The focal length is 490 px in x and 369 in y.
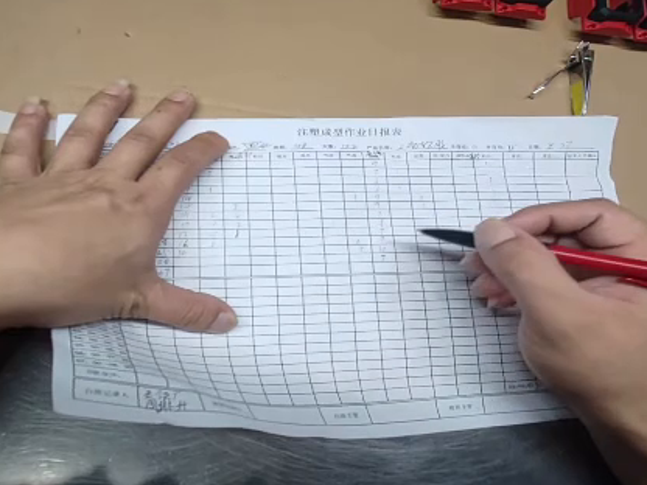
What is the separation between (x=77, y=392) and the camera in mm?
155

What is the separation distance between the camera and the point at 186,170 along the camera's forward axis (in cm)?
21.8

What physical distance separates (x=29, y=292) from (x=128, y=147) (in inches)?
3.96

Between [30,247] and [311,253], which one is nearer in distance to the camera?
[30,247]

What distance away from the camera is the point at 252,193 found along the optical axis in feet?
0.820

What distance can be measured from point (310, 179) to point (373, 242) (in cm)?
5.4

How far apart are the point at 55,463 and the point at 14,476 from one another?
1.8 centimetres

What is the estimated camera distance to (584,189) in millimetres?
287

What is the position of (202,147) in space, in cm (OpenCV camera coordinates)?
(-5.8, -6.0, 22.7)

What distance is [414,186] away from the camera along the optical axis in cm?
26.9

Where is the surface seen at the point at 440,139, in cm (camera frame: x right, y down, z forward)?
(6.3, -7.5, 27.2)

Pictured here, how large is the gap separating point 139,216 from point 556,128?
0.234m

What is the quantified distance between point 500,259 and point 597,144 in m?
0.148

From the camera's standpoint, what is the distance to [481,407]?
0.845 ft

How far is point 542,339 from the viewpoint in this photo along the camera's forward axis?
7.75 inches

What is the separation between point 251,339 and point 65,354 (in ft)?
0.295

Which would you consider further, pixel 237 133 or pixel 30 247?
pixel 237 133

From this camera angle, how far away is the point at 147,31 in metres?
0.255

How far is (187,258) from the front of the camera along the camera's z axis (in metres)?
0.236

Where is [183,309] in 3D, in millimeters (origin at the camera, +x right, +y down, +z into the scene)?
(-61, 38, 209)
